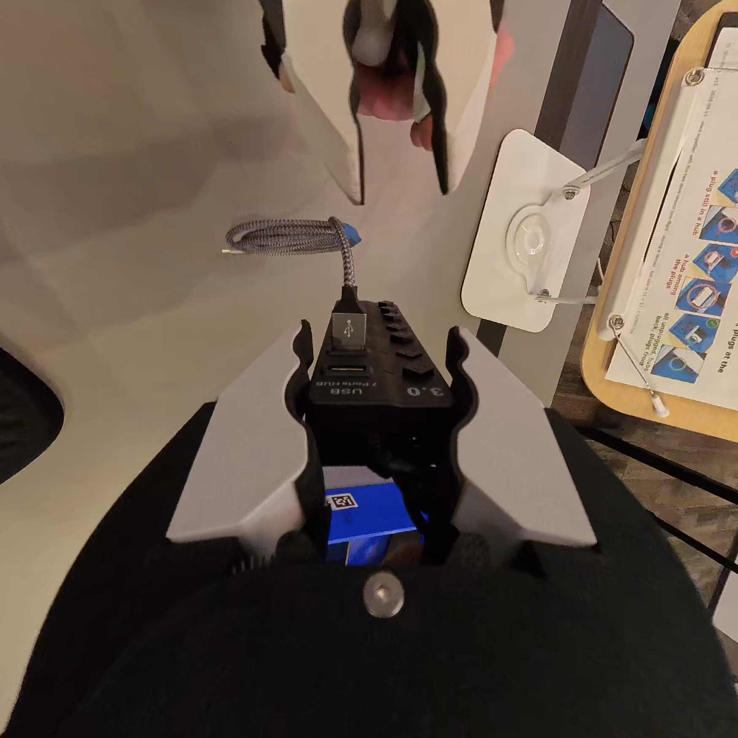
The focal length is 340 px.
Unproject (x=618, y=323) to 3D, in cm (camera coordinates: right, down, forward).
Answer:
(21.5, -4.0, 28.2)

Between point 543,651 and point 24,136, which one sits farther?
point 24,136

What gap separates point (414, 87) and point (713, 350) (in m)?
0.305

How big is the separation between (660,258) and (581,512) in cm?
31.4

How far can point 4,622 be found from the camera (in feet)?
1.084

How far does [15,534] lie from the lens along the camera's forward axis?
1.036ft

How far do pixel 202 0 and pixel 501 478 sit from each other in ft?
1.329

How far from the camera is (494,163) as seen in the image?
39.6cm

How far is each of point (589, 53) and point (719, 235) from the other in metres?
0.324

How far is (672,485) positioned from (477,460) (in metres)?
3.352

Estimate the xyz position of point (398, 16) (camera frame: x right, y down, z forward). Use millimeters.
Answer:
(14, -165, 154)

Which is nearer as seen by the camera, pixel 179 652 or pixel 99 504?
pixel 179 652

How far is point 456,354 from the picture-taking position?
12.4 centimetres

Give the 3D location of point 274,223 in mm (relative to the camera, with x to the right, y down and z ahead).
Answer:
(-49, -77, 179)

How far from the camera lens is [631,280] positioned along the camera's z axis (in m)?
0.271

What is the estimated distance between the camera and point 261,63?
0.292 meters

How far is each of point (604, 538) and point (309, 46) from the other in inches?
6.72

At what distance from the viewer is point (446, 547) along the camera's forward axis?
0.085 m

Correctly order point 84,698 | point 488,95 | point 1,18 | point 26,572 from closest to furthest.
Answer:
point 84,698 → point 1,18 → point 26,572 → point 488,95

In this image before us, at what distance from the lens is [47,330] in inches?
11.31

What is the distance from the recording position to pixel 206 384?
1.125 ft

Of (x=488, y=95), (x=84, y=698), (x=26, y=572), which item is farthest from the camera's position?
(x=488, y=95)

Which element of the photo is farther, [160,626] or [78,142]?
[78,142]
